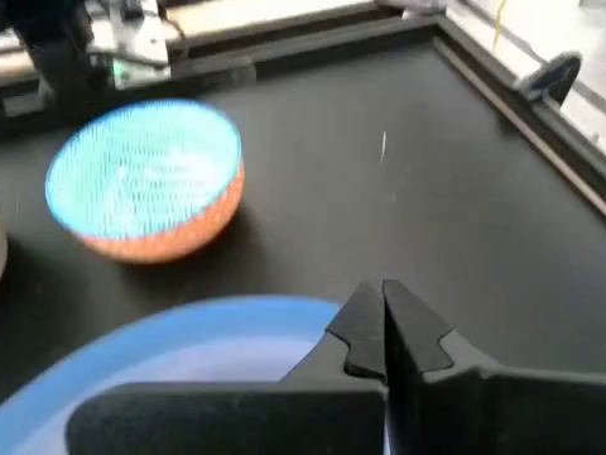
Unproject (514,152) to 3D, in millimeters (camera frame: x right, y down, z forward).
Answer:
(201, -71, 375)

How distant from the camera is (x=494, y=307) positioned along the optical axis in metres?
0.278

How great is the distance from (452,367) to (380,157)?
0.332m

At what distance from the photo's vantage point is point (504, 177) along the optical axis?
1.169 feet

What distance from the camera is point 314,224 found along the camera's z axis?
1.089 ft

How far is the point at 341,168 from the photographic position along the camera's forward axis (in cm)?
36.9

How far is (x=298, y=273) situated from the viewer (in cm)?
30.3

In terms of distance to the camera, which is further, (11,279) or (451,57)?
(451,57)

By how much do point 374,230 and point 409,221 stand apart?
0.103ft

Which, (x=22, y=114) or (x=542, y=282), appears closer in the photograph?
(x=542, y=282)

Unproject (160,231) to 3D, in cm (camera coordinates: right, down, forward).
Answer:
(-8.7, 0.3, 25.7)

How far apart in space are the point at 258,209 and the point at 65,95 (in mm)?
233

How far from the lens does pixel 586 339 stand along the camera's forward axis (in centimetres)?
25.7

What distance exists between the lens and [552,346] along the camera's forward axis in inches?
10.09

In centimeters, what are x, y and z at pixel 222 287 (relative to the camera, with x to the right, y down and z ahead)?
(-5.6, 4.3, 29.5)

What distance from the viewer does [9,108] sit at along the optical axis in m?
0.421

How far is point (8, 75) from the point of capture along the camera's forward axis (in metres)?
0.446

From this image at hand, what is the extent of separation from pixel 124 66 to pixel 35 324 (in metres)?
0.253

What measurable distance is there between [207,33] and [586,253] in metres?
0.459

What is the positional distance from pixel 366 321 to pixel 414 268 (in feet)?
0.778

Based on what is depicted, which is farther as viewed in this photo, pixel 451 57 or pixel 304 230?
pixel 451 57
